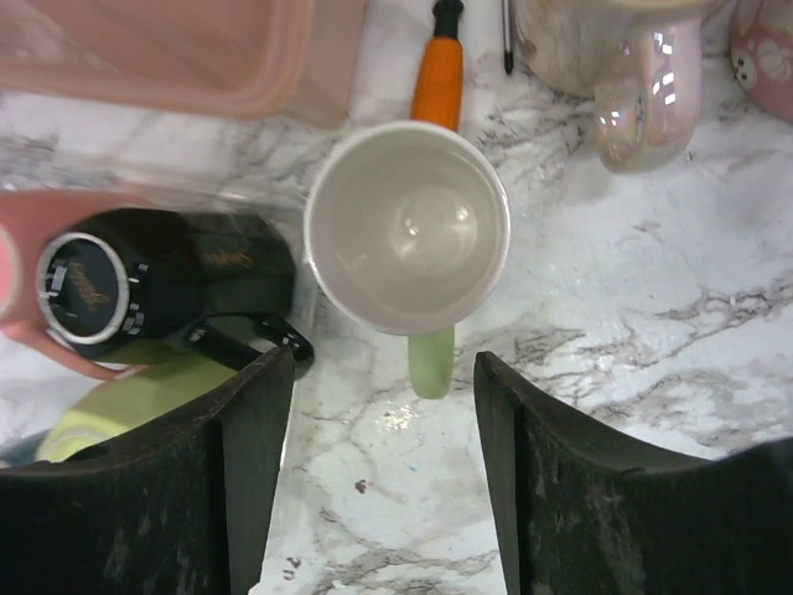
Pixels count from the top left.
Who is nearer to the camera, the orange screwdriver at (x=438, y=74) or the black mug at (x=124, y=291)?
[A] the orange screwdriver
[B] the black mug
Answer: B
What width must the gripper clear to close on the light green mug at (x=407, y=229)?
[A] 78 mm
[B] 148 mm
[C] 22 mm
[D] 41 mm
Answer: A
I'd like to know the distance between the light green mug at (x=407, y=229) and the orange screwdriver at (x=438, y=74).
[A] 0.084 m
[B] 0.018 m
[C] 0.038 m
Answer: A
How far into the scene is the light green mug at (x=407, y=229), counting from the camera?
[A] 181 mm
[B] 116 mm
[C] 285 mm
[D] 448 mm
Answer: C
